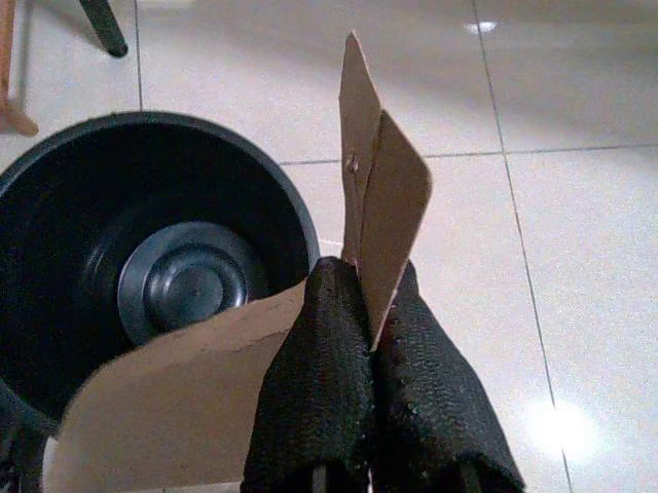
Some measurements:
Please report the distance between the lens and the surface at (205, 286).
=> I'd say 0.525 meters.
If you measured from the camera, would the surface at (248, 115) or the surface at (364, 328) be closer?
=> The surface at (364, 328) is nearer the lens.
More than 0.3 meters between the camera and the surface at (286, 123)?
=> yes
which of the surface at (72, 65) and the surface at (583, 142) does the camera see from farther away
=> The surface at (583, 142) is the farther one.
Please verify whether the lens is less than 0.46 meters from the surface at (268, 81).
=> no
